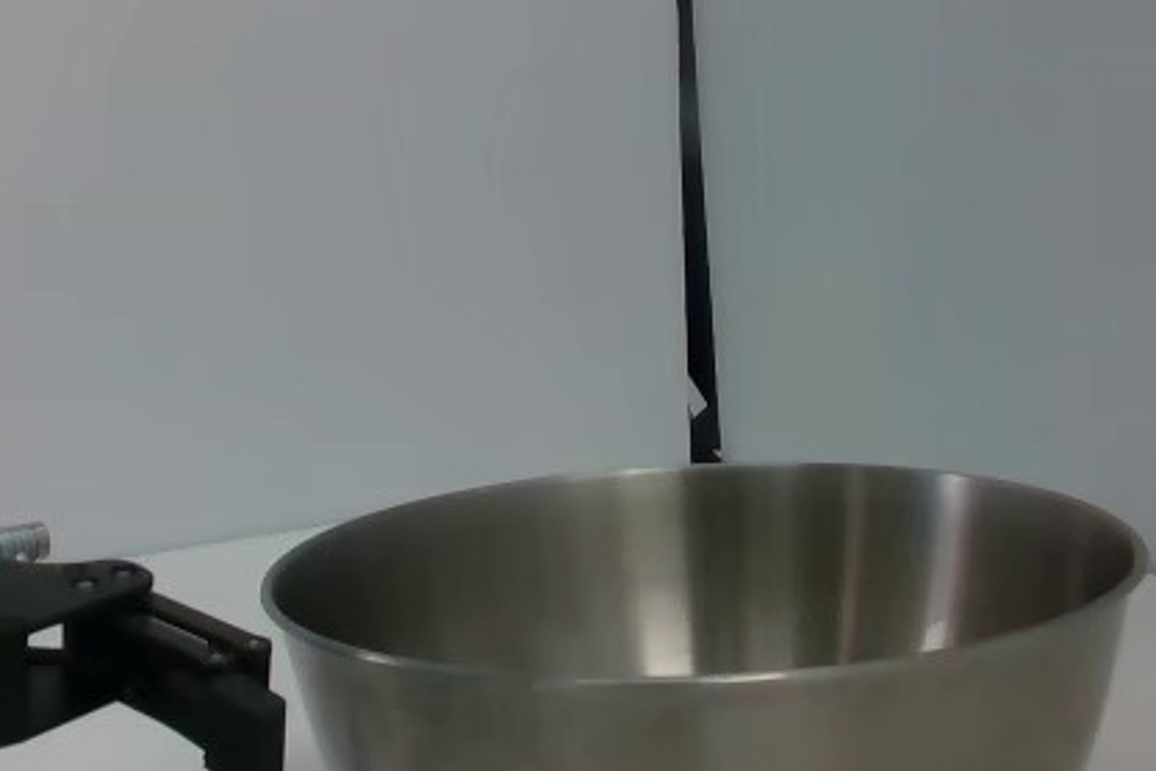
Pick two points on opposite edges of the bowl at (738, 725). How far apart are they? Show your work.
True size ≈ 17.7 cm
Edges: (314, 728), (1096, 728)
Apparent size = 1096 − 314 = 782 px
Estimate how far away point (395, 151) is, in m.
0.897
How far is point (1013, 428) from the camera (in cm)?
78.7
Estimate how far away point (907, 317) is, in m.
0.842
